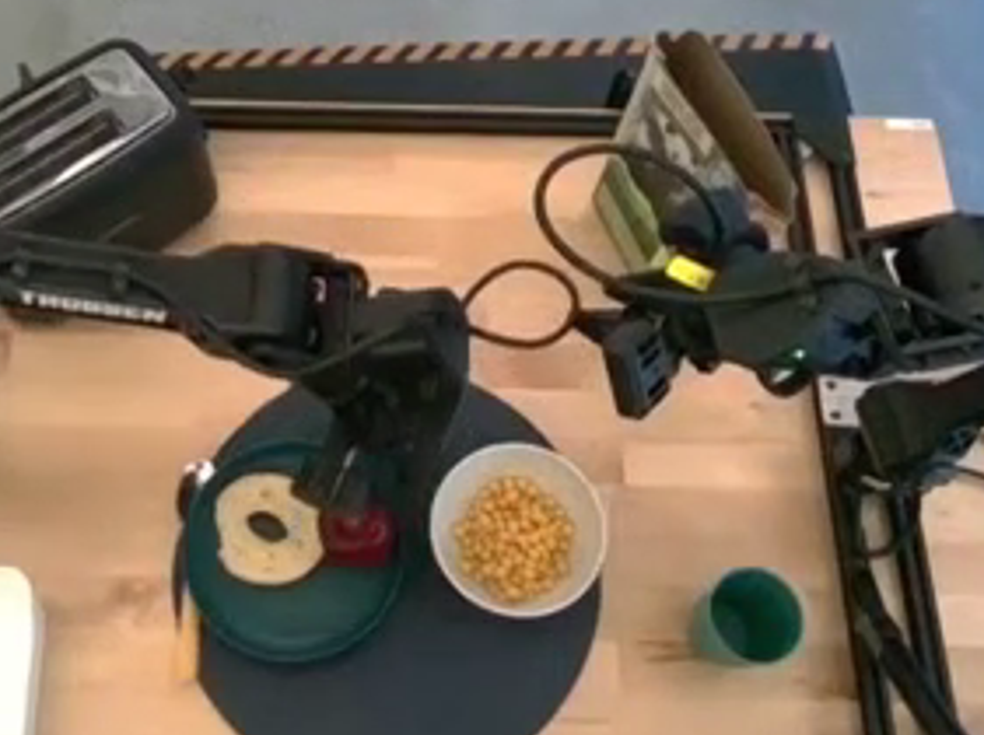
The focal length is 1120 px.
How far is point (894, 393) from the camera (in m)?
0.912
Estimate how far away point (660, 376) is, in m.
0.683
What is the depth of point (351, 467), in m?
0.822
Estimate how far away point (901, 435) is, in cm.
90.7
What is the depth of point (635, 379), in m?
0.671
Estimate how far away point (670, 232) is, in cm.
67.2
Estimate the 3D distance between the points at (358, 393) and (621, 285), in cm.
20.2
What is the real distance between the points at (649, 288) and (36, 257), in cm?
41.3
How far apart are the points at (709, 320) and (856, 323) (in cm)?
10.5
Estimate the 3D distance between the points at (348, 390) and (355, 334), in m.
0.072
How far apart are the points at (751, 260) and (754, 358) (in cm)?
10.4
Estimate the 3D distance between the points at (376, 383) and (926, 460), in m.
0.457
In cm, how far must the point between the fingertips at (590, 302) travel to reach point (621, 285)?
2.6
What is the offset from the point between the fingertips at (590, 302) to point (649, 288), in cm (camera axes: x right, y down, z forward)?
3.9, -1.0, -1.3
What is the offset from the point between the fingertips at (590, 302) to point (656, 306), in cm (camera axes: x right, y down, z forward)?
4.5, 0.2, -0.9
